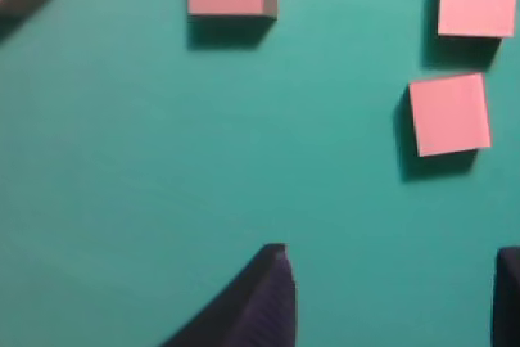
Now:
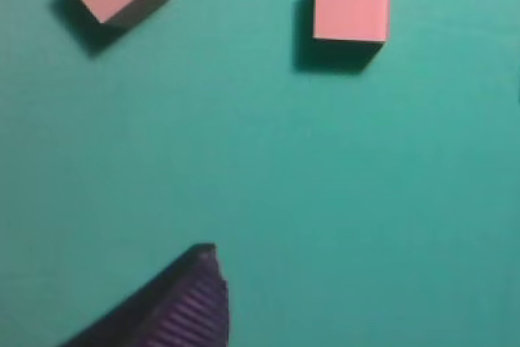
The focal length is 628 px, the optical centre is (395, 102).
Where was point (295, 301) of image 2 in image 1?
[207, 277]
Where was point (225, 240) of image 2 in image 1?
[134, 221]
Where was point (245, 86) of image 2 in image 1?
[143, 68]
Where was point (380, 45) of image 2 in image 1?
[272, 19]
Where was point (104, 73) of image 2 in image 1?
[6, 63]
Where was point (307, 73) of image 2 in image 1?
[202, 53]
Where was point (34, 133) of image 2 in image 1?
out of view
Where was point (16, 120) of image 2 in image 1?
out of view
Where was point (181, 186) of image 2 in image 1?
[88, 170]
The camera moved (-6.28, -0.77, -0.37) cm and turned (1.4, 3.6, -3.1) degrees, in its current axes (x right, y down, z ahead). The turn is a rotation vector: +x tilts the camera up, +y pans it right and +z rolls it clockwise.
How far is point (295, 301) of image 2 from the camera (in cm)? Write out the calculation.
Match in image 1: (207, 277)
Lens distortion: small
Corrected for the turn = (207, 277) rotated by (-1.4, -3.6, 3.1) degrees = (152, 286)
Parallax in x = 152 - 295 = -143 px
Pixels from centre = 152 - 395 = -243 px
Depth = (focal length * move right - pixels from centre * move ahead) / parallax = (628 * (-6.28) - (-243) * (-0.37)) / (-143) = (-3943.84 - 89.91) / (-143) = -4033.75 / (-143) = 28.2 cm
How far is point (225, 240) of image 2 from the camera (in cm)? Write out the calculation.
Match in image 1: (134, 221)
Lens distortion: small
Corrected for the turn = (134, 221) rotated by (-1.4, -3.6, 3.1) degrees = (78, 225)
Parallax in x = 78 - 225 = -147 px
Pixels from centre = 78 - 395 = -317 px
Depth = (focal length * move right - pixels from centre * move ahead) / parallax = (628 * (-6.28) - (-317) * (-0.37)) / (-147) = (-3943.84 - 117.29) / (-147) = -4061.13 / (-147) = 27.6 cm
